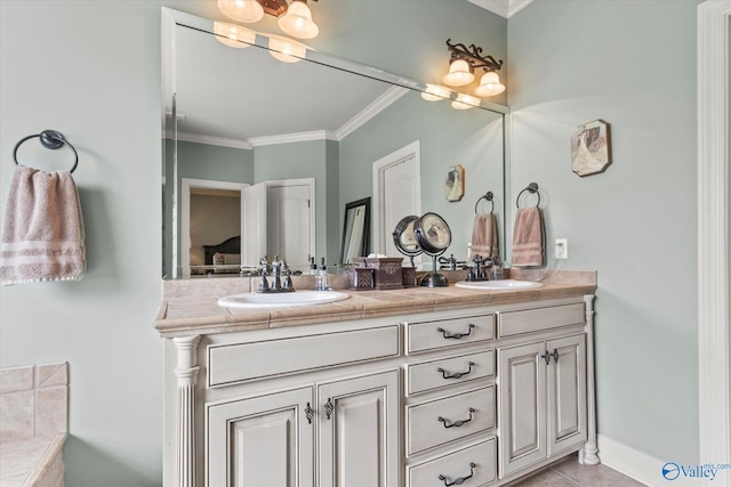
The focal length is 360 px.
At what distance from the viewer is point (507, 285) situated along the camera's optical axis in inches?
79.9

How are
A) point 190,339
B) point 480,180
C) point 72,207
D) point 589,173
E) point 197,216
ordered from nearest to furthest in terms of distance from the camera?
point 190,339
point 72,207
point 197,216
point 589,173
point 480,180

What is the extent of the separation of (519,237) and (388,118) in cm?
104

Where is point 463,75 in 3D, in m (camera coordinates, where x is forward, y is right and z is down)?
(2.09, 0.57, -0.98)

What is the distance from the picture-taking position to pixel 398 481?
123 centimetres

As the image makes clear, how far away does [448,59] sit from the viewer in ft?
7.00

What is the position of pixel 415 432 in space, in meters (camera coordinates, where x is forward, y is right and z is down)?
(1.27, 0.18, 0.68)

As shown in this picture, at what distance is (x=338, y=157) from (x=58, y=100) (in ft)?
3.61

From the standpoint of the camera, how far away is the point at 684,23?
5.10ft

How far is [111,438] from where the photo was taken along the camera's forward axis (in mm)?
1319

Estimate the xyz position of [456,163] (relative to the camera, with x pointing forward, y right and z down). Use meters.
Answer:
(2.17, 0.55, -0.49)

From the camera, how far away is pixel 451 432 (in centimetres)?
136

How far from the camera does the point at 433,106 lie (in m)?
2.09

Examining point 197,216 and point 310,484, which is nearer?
point 310,484

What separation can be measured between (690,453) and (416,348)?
4.39 ft

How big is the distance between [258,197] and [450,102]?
130cm

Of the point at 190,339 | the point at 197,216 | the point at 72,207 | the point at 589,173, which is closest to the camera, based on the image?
the point at 190,339

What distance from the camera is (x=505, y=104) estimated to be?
2361 mm

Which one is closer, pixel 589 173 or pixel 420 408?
pixel 420 408

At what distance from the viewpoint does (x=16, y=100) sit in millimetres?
1228

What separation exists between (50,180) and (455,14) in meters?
2.20

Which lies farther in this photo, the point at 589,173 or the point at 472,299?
the point at 589,173

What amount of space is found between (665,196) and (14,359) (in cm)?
264
